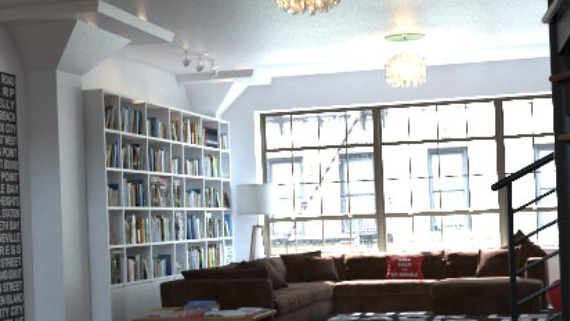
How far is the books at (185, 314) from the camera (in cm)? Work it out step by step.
Edge pixels: (159, 313), (204, 313)
Actual size ≈ 40.4 cm
Size in pixels = 204 − 159 = 45 px
Focal length ≈ 1230 px
Depth = focal length × actual size ÷ size in pixels = 1230 × 40.4 ÷ 45 = 1104.3 cm
